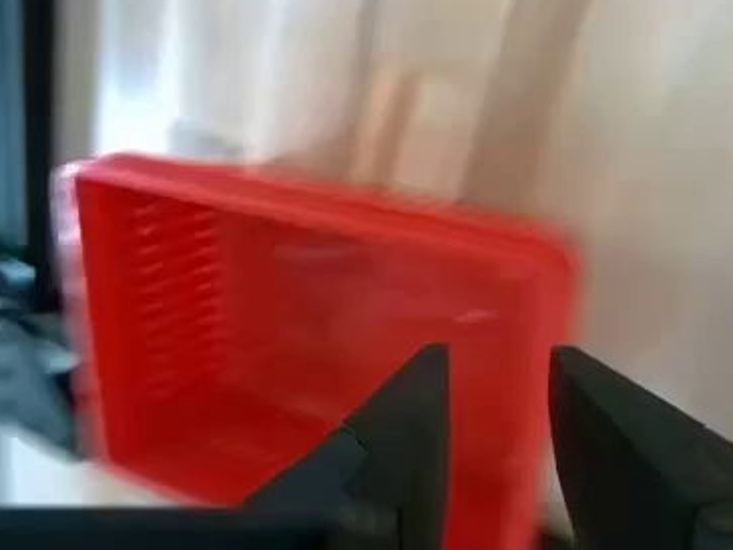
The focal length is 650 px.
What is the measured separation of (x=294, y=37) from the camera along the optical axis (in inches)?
9.48

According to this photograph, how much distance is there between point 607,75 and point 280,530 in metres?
0.193

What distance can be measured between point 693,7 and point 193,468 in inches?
9.39

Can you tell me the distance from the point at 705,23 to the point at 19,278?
0.309 m

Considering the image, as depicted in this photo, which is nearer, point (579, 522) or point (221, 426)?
point (579, 522)

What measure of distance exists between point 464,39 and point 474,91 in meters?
0.017

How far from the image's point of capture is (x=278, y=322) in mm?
279

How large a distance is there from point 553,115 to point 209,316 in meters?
0.163

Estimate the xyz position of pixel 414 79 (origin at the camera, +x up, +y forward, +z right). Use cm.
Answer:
(6.8, 22.4, 1.7)

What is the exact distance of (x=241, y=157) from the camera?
26.9 cm

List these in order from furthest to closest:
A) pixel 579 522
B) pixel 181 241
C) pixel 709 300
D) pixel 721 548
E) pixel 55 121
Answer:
pixel 55 121 → pixel 181 241 → pixel 709 300 → pixel 579 522 → pixel 721 548

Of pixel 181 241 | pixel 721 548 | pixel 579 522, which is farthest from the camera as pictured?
pixel 181 241

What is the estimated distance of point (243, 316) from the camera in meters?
0.286

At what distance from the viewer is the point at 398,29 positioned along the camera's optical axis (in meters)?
0.221

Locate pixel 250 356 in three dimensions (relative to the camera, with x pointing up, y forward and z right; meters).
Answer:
(-0.035, 0.292, -0.050)

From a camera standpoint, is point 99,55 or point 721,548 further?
point 99,55

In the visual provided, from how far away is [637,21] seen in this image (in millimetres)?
185

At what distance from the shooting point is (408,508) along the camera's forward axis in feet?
0.201

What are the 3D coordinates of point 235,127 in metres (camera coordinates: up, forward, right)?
(0.059, 0.266, -0.051)

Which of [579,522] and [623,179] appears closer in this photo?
[579,522]

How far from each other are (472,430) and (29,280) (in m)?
0.222

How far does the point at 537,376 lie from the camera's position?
0.574ft

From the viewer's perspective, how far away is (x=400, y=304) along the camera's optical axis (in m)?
0.249
